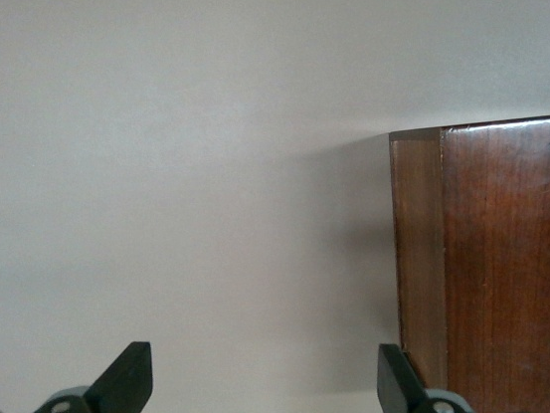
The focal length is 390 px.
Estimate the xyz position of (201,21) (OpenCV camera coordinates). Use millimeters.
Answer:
(-102, -257, 546)

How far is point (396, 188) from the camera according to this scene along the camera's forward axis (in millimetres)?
538

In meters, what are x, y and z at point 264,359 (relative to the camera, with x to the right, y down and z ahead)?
(-0.017, 0.250, 0.620)

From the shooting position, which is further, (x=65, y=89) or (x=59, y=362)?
(x=59, y=362)

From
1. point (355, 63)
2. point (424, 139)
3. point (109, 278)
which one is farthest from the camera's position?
point (109, 278)

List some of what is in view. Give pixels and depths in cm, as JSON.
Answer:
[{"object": "box", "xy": [504, 274], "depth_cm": 35.6}]

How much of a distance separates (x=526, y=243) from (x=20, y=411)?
2.671ft

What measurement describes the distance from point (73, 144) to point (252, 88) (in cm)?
28.2

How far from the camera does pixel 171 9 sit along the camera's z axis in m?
0.546

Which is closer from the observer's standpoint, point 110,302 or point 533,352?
point 533,352

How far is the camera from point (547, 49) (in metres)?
0.515

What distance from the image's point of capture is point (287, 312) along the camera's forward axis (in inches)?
23.78

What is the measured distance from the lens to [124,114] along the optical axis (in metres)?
0.575

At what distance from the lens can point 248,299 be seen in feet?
1.986

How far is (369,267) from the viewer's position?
0.582 metres

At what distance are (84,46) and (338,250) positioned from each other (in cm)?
47.3

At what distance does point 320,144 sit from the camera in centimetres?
55.9

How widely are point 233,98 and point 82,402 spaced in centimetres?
49.4
